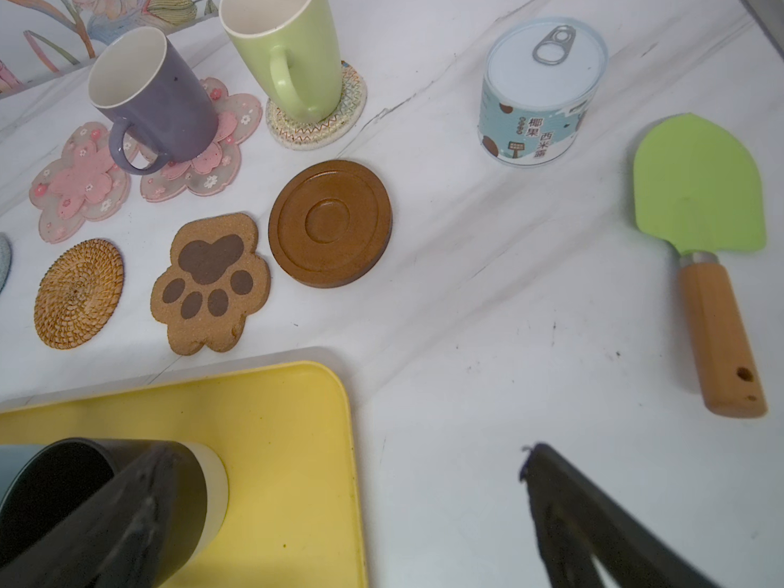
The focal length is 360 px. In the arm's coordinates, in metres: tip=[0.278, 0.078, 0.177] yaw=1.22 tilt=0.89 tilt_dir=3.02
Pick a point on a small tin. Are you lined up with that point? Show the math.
Small tin: pixel (548, 58)
Where the gripper would land if it went straight down: (408, 435)
Offset right in the image ≈ 0.117 m
Offset up in the image ≈ 0.219 m
Image right, in the arm's axes = (cos(yaw), sin(yaw)) = (cos(1.22), sin(1.22)) = (0.344, 0.939)
Image up, in the arm's axes = (-sin(yaw), cos(yaw)) = (-0.939, 0.344)
Move = offset right * image right + offset up * image up = 0.117 * (0.344, 0.939) + 0.219 * (-0.939, 0.344) = (-0.165, 0.185) m
New position = tip + move = (0.278, 0.078) + (-0.165, 0.185) = (0.113, 0.263) m
Length of the move = sqrt((-0.165)^2 + 0.185^2) = 0.248 m
Lined up (within 0.02 m)? 0.248 >= 0.02, so no
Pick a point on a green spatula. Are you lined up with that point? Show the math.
Green spatula: pixel (697, 173)
Where the gripper would land if it went straight down: (408, 435)
Offset right in the image ≈ 0.208 m
Offset up in the image ≈ 0.152 m
Image right, in the arm's axes = (cos(yaw), sin(yaw)) = (cos(1.22), sin(1.22)) = (0.344, 0.939)
Image up, in the arm's axes = (-sin(yaw), cos(yaw)) = (-0.939, 0.344)
Move = offset right * image right + offset up * image up = 0.208 * (0.344, 0.939) + 0.152 * (-0.939, 0.344) = (-0.071, 0.248) m
New position = tip + move = (0.278, 0.078) + (-0.071, 0.248) = (0.207, 0.326) m
Length of the move = sqrt((-0.071)^2 + 0.248^2) = 0.258 m
Lined up (within 0.02 m)? 0.258 >= 0.02, so no
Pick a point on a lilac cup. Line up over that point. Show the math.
Lilac cup: pixel (148, 94)
Where the gripper would land if it went straight down: (408, 435)
Offset right in the image ≈ -0.193 m
Offset up in the image ≈ 0.253 m
Image right, in the arm's axes = (cos(yaw), sin(yaw)) = (cos(1.22), sin(1.22)) = (0.344, 0.939)
Image up, in the arm's axes = (-sin(yaw), cos(yaw)) = (-0.939, 0.344)
Move = offset right * image right + offset up * image up = -0.193 * (0.344, 0.939) + 0.253 * (-0.939, 0.344) = (-0.304, -0.094) m
New position = tip + move = (0.278, 0.078) + (-0.304, -0.094) = (-0.026, -0.016) m
Length of the move = sqrt((-0.304)^2 + (-0.094)^2) = 0.318 m
Already lined up (within 0.02 m)? 0.318 >= 0.02, so no
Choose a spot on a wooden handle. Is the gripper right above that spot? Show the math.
Wooden handle: pixel (725, 366)
Where the gripper would land if it went straight down: (408, 435)
Offset right in the image ≈ 0.168 m
Offset up in the image ≈ 0.032 m
Image right, in the arm's axes = (cos(yaw), sin(yaw)) = (cos(1.22), sin(1.22)) = (0.344, 0.939)
Image up, in the arm's axes = (-sin(yaw), cos(yaw)) = (-0.939, 0.344)
Move = offset right * image right + offset up * image up = 0.168 * (0.344, 0.939) + 0.032 * (-0.939, 0.344) = (0.028, 0.169) m
New position = tip + move = (0.278, 0.078) + (0.028, 0.169) = (0.306, 0.247) m
Length of the move = sqrt(0.028^2 + 0.169^2) = 0.171 m
Lined up (within 0.02 m)? 0.171 >= 0.02, so no
